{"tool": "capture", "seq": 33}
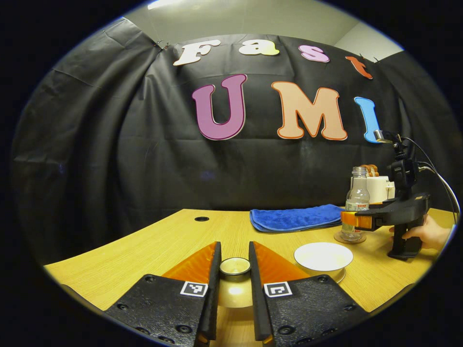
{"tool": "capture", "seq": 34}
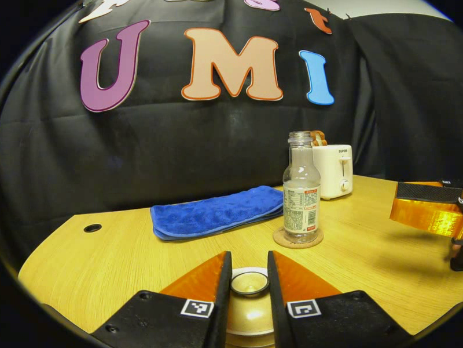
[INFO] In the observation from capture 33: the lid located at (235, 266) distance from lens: 0.089 m
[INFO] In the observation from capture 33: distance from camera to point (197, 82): 0.651 m
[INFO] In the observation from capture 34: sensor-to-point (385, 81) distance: 0.574 m
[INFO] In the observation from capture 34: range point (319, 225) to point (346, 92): 0.687 m
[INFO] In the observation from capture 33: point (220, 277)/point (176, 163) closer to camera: Point (220, 277)
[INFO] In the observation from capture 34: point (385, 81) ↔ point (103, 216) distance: 1.366 m
